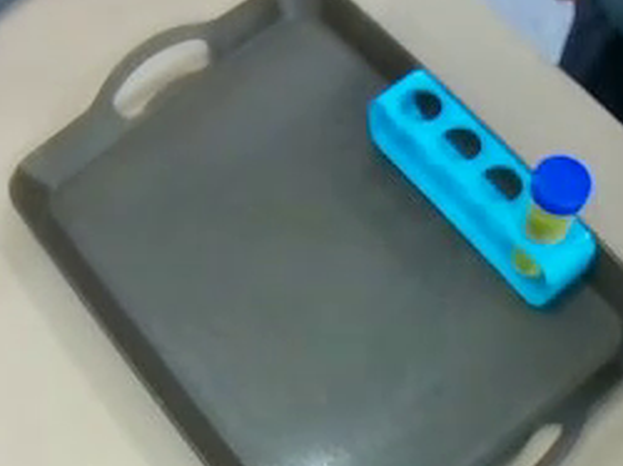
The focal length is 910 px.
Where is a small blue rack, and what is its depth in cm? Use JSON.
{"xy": [442, 148], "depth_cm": 56.5}
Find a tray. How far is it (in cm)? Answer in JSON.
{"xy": [335, 350], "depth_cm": 58.5}
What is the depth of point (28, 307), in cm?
61.1
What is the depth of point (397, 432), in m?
0.568
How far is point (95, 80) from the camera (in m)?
0.667
